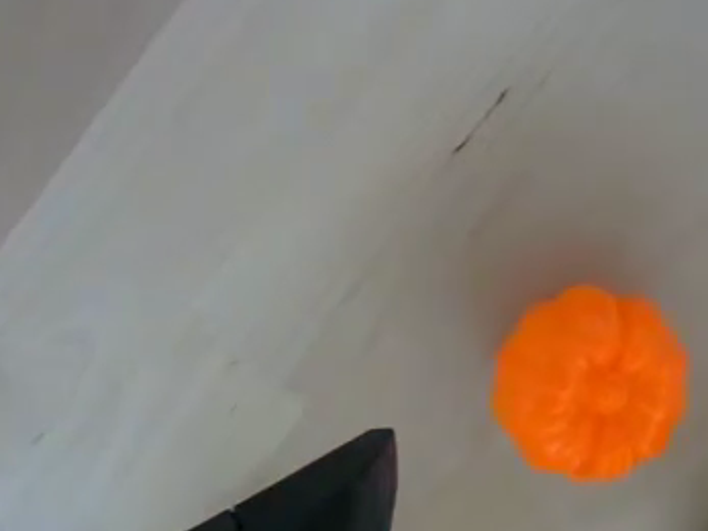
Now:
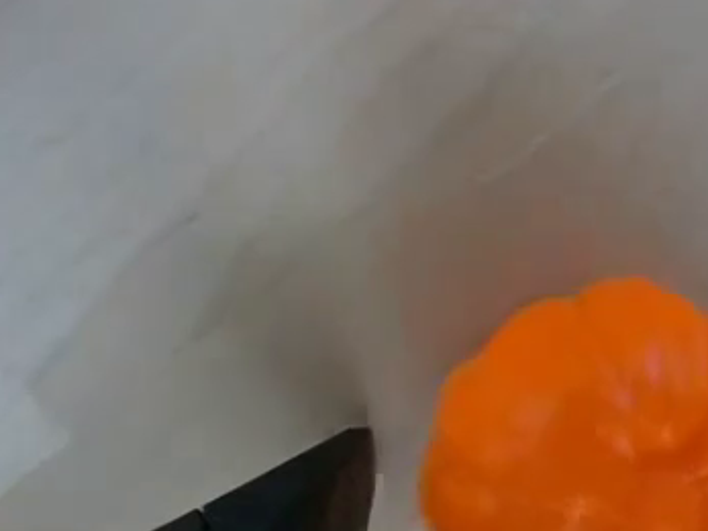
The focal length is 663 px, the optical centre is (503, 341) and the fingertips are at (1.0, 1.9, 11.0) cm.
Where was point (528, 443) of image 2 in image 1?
[542, 378]
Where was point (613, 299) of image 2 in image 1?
[576, 300]
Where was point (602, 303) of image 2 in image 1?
[567, 301]
